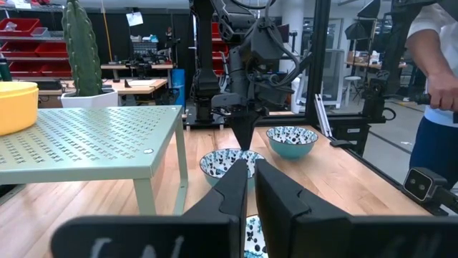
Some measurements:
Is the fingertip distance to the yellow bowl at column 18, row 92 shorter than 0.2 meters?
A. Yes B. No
B.
